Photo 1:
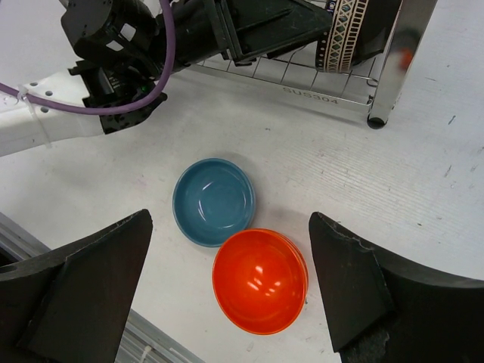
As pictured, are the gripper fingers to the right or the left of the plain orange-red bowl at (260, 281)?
Left
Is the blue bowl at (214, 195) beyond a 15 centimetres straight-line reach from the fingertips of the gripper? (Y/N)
Y
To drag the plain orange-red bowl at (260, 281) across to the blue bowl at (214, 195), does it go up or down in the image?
Up
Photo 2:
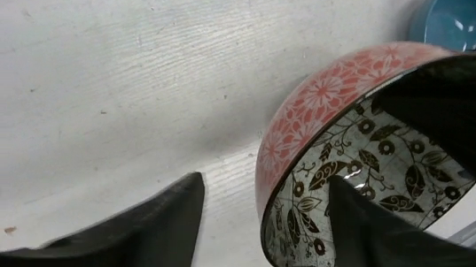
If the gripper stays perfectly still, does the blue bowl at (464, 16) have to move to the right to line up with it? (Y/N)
N
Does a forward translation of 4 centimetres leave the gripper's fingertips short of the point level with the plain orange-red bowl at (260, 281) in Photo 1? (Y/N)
Y
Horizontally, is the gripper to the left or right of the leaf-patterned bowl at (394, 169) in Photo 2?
Left
